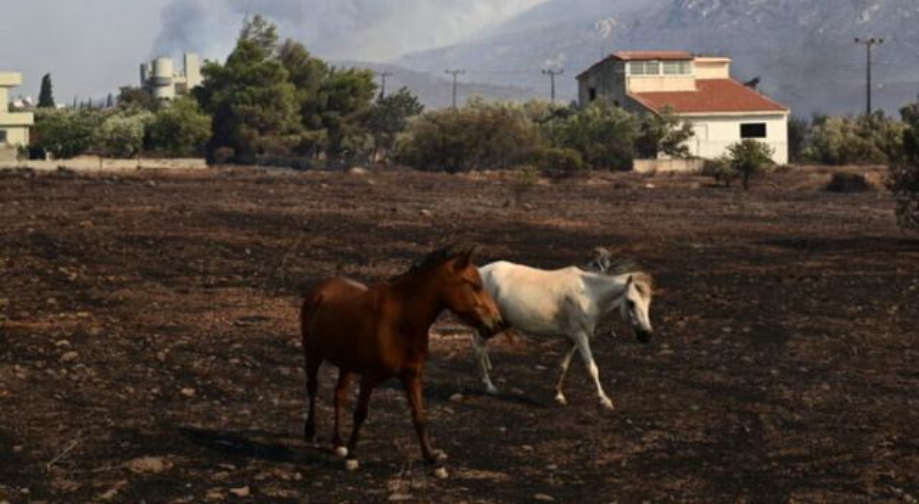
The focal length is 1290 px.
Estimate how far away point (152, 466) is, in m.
10.672
